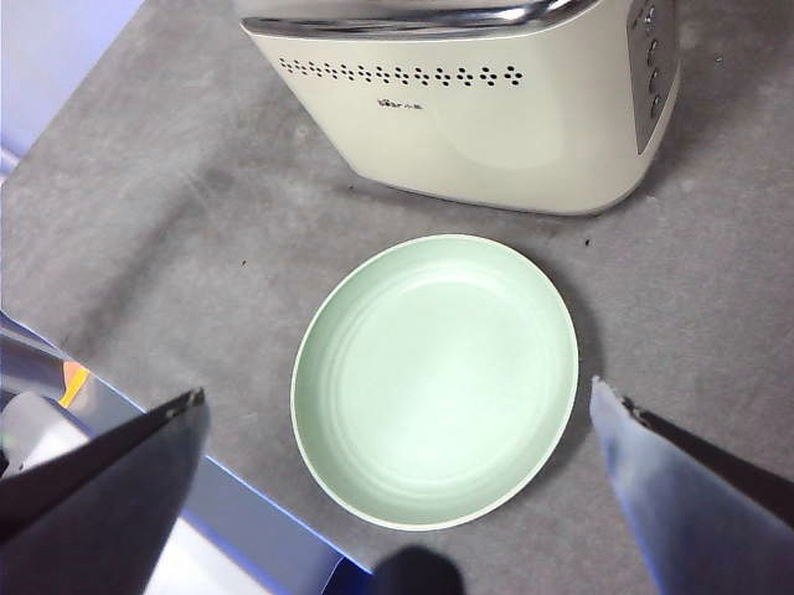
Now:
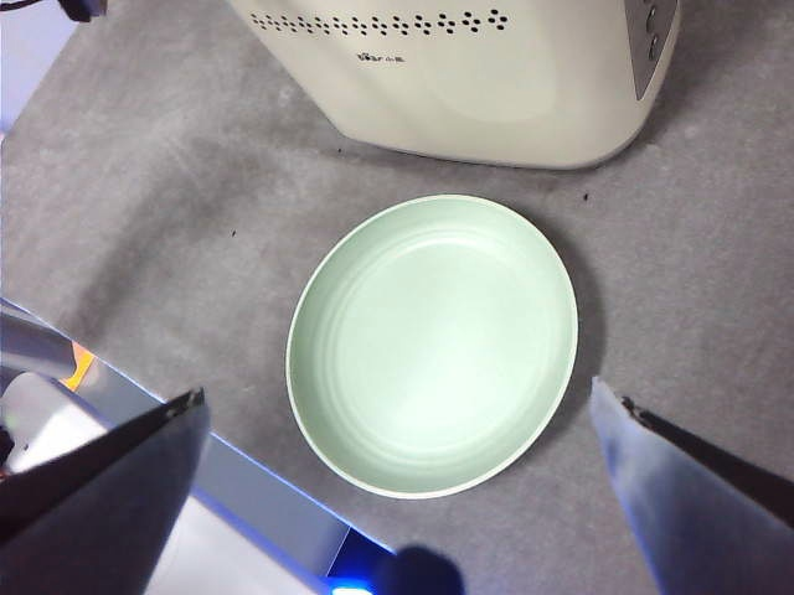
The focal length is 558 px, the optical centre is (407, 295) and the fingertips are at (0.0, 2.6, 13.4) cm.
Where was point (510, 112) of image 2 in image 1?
[519, 159]
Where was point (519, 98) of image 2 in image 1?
[528, 147]
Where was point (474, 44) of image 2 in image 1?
[489, 96]
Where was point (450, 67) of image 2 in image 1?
[466, 116]
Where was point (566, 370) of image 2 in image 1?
[566, 408]
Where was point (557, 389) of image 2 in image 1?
[557, 427]
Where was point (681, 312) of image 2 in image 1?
[677, 356]
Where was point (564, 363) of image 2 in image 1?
[564, 402]
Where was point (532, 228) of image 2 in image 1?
[536, 269]
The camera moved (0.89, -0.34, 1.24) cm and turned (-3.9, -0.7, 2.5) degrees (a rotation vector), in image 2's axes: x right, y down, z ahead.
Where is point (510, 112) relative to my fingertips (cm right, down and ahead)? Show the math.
Same point in image 1: (519, 159)
Lens distortion: small
With the camera's turn undone = (519, 159) rotated by (3.9, 0.7, -2.5) degrees = (521, 113)
Shift in x = 521 - 510 = 11 px
Pixels from centre = 521 - 407 = 114 px
Depth = (focal length · move right - pixels from centre · move ahead) / shift = (558 · 0.89 - 114 · 1.24) / 11 = (496.62 - 141.36) / 11 = 355.26 / 11 = 32.3 cm
Right of the camera = (x - centre x) · depth / focal length = (510 - 407) · 32.3 / 558 = 6.0 cm
Down from the camera = (y - centre y) · depth / focal length = (112 - 295) · 32.3 / 558 = -10.6 cm
Offset = (right, down, depth) - fingertips = (6.0, -10.6, 32.3) - (0.0, 2.6, 13.4) = (6.0, -13.2, 18.9) cm
Would the fingertips close on that exact spot? no
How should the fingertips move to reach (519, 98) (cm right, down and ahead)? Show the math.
Same point in image 1: (528, 147)
Lens distortion: small
With the camera's turn undone = (528, 147) rotated by (3.9, 0.7, -2.5) degrees = (530, 100)
Shift in x = 530 - 519 = 11 px
Pixels from centre = 530 - 407 = 123 px
Depth = (focal length · move right - pixels from centre · move ahead) / shift = (558 · 0.89 - 123 · 1.24) / 11 = (496.62 - 152.52) / 11 = 344.1 / 11 = 31.3 cm
Right of the camera = (x - centre x) · depth / focal length = (519 - 407) · 31.3 / 558 = 6.3 cm
Down from the camera = (y - centre y) · depth / focal length = (98 - 295) · 31.3 / 558 = -11.1 cm
Offset = (right, down, depth) - fingertips = (6.3, -11.1, 31.3) - (0.0, 2.6, 13.4) = (6.3, -13.7, 17.9) cm
Would the fingertips close on that exact spot? no
